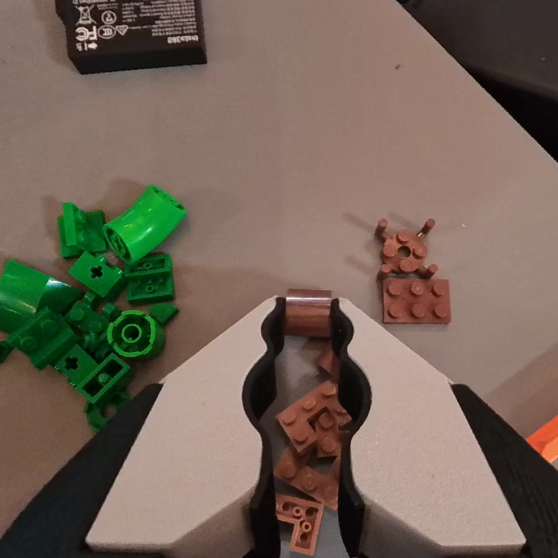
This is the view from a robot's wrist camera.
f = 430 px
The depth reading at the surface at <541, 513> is 60 mm.
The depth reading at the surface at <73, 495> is 69 mm.
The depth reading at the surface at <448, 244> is 160 mm.
